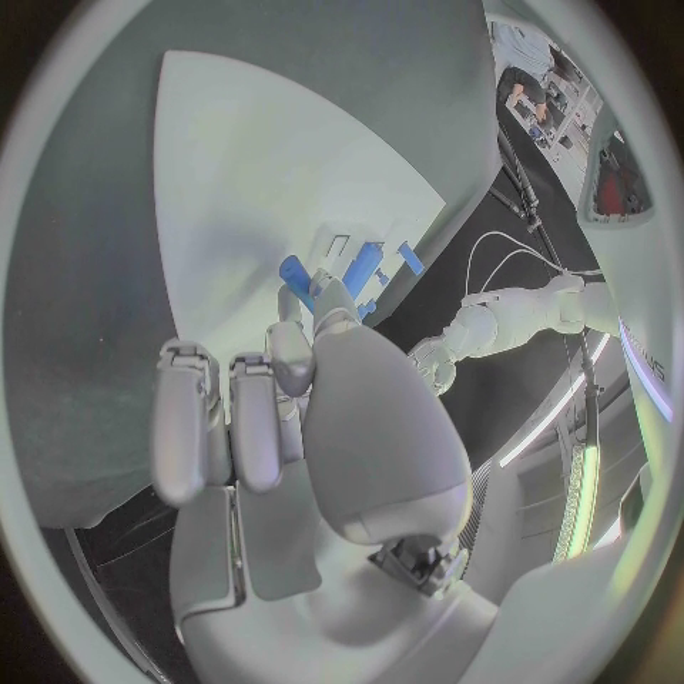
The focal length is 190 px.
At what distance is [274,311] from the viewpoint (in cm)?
17.6

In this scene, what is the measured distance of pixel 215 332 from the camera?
13.6cm

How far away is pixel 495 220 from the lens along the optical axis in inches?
19.57

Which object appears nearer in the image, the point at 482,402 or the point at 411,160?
the point at 411,160

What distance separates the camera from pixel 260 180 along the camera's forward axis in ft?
0.259

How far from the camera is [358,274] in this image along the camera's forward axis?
17.8cm

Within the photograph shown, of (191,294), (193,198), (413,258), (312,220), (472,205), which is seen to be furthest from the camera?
(472,205)

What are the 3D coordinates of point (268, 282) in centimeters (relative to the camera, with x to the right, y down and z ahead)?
(-5.1, -3.6, 14.2)

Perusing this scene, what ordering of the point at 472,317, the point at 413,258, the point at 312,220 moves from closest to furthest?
the point at 312,220 → the point at 413,258 → the point at 472,317

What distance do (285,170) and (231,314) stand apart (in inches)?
3.65

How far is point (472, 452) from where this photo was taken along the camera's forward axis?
0.957 m

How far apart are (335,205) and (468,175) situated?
32.0 cm

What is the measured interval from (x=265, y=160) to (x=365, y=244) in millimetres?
106

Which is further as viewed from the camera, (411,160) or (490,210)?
(490,210)

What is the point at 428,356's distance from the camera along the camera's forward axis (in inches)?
15.02

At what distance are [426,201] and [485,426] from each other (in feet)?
3.792

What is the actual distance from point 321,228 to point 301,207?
0.030 metres

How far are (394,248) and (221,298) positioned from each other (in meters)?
0.236

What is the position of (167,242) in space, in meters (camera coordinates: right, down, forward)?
(-0.078, -0.037, 0.065)

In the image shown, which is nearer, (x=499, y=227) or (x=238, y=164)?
(x=238, y=164)

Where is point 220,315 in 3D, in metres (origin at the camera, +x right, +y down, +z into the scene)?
(-0.084, -0.015, 0.127)

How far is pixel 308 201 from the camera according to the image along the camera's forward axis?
4.36 inches

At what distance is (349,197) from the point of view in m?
0.132
